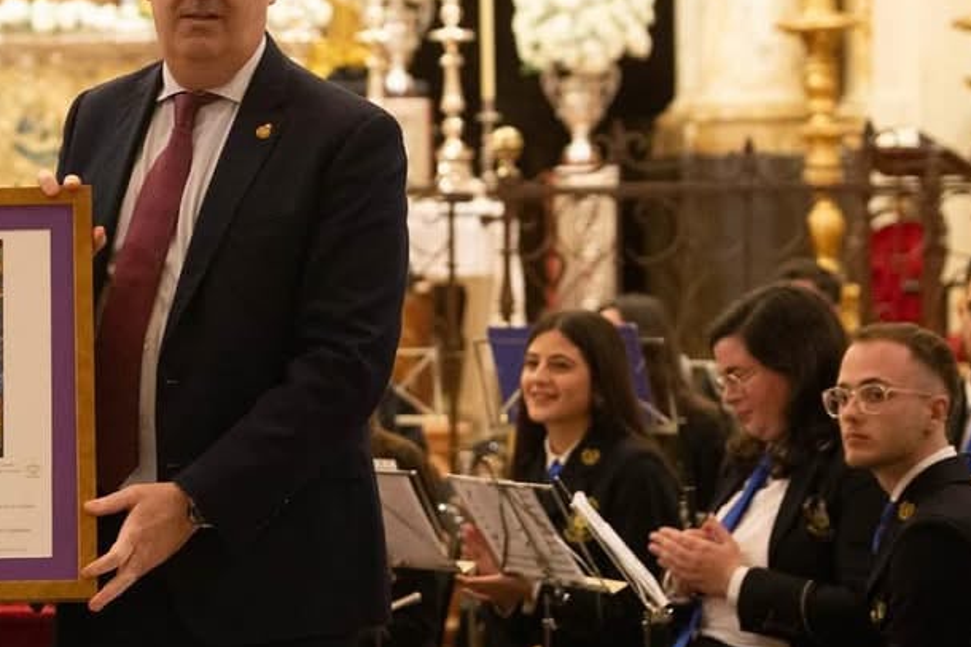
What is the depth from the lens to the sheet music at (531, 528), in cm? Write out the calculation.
Edge pixels: (448, 477), (623, 587)
Physical size across the line of sight ≈ 38.3 cm
Size in the image = √((623 − 448)² + (587 − 477)²) = 207 px
Focal length ≈ 3100 px
Depth = focal length × physical size ÷ size in the image = 3100 × 38.3 ÷ 207 = 573.6 cm
